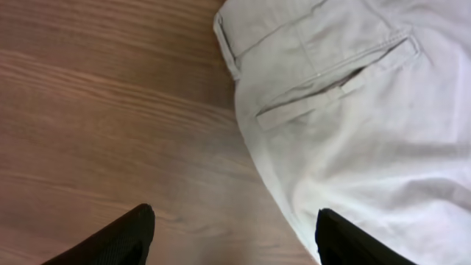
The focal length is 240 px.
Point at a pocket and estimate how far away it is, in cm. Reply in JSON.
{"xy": [388, 58], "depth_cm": 20.7}
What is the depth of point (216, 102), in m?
0.246
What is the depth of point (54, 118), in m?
0.284
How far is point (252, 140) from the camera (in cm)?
25.5
